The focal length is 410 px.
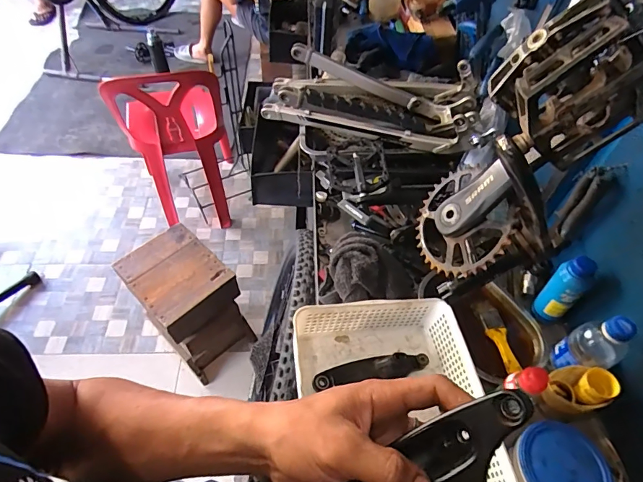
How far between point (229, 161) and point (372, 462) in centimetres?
197.2

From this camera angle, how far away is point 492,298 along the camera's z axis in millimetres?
708

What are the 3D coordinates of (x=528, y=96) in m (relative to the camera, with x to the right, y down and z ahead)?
(0.154, -0.108, 0.301)

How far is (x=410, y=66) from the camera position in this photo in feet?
3.45

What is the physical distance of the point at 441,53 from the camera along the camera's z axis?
1121 millimetres

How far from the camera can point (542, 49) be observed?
0.998ft

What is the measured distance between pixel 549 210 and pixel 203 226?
1475 mm

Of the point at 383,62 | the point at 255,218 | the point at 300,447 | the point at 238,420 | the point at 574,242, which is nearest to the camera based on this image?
the point at 300,447

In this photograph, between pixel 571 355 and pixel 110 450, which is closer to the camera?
pixel 110 450

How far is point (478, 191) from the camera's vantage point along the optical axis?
0.45 m

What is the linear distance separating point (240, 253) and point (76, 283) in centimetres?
67.0

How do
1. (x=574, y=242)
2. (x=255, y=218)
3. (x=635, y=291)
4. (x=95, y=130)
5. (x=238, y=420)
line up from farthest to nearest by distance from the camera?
(x=95, y=130)
(x=255, y=218)
(x=574, y=242)
(x=635, y=291)
(x=238, y=420)

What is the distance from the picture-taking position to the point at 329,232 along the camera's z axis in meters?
0.81

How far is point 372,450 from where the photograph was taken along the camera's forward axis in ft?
0.80

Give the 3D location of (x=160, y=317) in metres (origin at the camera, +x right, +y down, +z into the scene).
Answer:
(-0.460, 0.219, 1.156)

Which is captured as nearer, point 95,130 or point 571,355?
point 571,355

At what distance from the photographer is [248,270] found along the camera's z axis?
1.75m

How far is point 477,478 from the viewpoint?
0.789ft

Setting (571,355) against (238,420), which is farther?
(571,355)

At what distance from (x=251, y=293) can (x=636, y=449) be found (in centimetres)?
133.8

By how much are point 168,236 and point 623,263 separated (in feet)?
3.96

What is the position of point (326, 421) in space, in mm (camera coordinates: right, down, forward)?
(3, 116, 261)

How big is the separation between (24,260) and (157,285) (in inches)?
34.90
